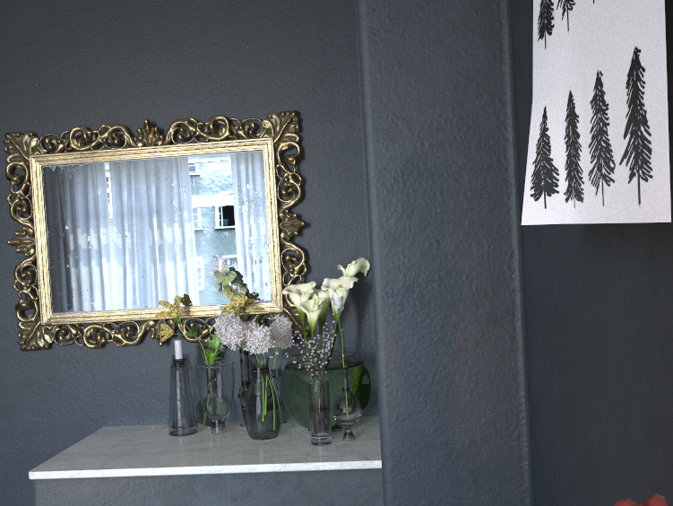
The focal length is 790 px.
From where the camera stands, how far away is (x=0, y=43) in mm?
2808

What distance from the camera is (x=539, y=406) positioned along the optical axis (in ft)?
4.85

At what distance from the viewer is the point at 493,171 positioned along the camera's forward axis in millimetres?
1614

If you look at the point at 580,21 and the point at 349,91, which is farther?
the point at 349,91

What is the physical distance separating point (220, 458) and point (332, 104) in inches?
49.0

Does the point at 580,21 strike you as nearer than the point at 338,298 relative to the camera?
Yes

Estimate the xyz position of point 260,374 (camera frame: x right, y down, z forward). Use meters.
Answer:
(-0.24, 0.38, 2.44)

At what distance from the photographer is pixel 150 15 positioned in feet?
9.11

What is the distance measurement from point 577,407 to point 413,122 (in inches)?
27.2

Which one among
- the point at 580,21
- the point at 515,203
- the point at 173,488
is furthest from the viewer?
the point at 173,488

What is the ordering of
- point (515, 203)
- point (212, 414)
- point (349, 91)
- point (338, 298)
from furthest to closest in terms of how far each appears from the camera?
point (349, 91), point (212, 414), point (338, 298), point (515, 203)

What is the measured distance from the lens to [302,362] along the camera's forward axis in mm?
2460

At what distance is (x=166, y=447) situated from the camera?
239 centimetres

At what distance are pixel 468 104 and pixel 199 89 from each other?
4.56 ft

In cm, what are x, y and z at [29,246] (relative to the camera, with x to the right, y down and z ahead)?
(-108, -2, 276)

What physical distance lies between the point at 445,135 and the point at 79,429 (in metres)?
1.84

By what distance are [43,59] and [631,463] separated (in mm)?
2497

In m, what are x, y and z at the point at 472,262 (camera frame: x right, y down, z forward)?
(0.27, 0.02, 1.61)

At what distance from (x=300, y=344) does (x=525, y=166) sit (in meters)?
1.40

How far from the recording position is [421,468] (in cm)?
162

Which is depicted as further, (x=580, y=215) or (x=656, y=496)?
(x=580, y=215)

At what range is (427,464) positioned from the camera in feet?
5.30

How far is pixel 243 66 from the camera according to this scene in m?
2.76
